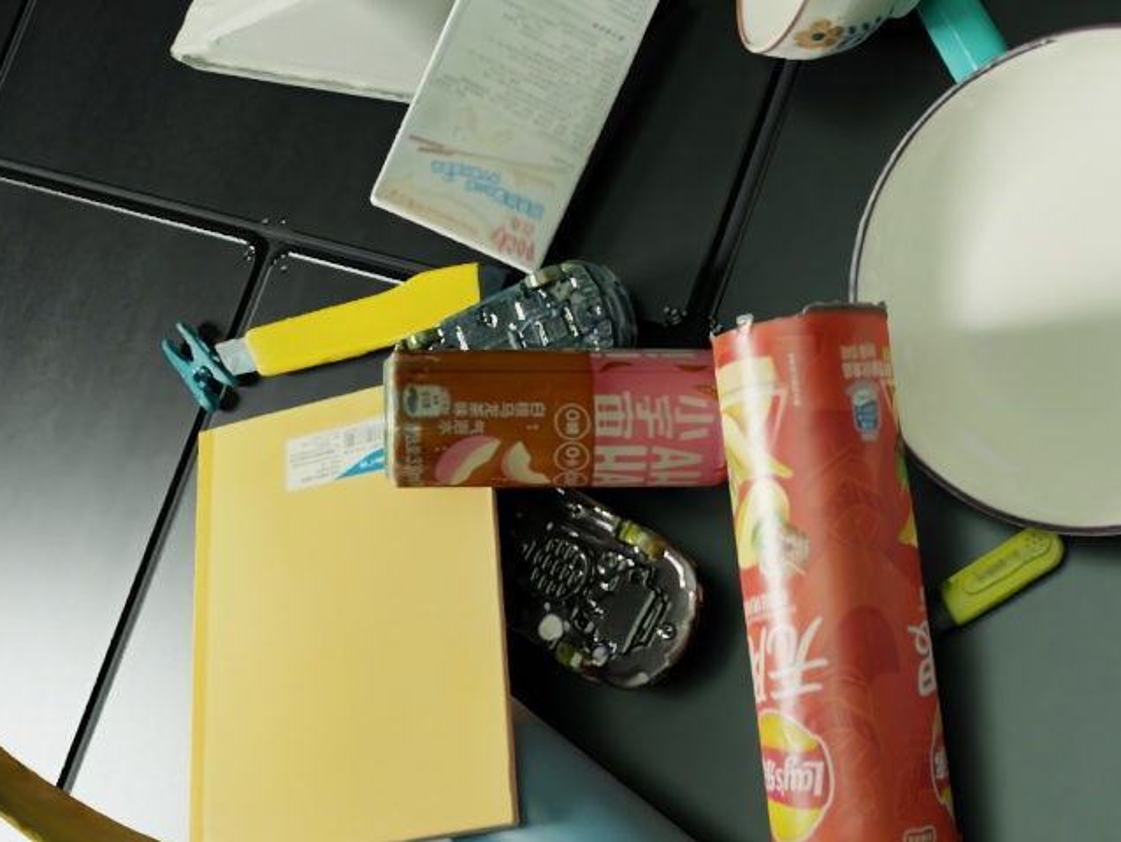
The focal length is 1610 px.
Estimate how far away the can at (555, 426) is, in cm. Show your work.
Edges: (385, 418), (720, 418)
True size across the line of sight ≈ 13.9 cm
Apparent size = 720 - 385 = 335 px
Distance = focal length * true size / apparent size = 1610 * 13.9 / 335 = 66.8 cm
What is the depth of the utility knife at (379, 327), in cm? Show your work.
Edges: (223, 363), (507, 271)
True size across the line of sight ≈ 14.7 cm
Apparent size = sqrt((507 - 223)^2 + (363 - 271)^2) = 299 px
Distance = focal length * true size / apparent size = 1610 * 14.7 / 299 = 79.2 cm
